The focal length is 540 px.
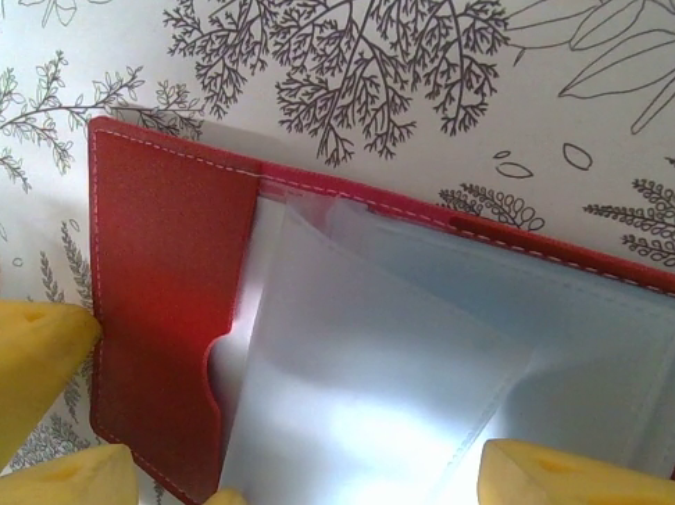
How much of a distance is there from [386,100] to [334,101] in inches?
0.46

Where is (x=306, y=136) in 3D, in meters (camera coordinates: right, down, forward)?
(-0.007, -0.025, 0.118)

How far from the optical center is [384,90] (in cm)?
10.7

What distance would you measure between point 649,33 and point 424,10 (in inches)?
1.44

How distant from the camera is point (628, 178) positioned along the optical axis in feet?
0.297

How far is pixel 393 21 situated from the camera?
0.340ft

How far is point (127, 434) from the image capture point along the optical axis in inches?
6.67

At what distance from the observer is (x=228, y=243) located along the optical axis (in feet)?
0.419

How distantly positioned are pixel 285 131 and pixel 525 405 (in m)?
0.074

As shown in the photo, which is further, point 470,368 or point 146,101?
point 146,101

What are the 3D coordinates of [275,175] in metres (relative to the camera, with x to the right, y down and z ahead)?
(-0.014, -0.017, 0.119)

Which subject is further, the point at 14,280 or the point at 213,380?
the point at 14,280

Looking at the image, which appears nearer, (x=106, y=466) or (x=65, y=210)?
(x=106, y=466)

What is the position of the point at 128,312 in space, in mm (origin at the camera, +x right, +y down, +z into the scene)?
(-61, 18, 154)

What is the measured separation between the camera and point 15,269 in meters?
0.185

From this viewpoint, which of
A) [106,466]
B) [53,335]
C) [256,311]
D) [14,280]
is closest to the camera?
[106,466]

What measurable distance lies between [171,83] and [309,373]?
0.079 meters

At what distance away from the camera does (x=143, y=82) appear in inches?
5.40

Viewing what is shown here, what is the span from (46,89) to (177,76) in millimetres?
54

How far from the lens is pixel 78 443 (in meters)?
0.189

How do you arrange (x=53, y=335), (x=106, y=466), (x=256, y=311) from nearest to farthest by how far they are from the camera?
(x=106, y=466) → (x=256, y=311) → (x=53, y=335)

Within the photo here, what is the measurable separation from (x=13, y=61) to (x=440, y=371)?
15.7 centimetres

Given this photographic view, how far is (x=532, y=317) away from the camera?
9.8 centimetres
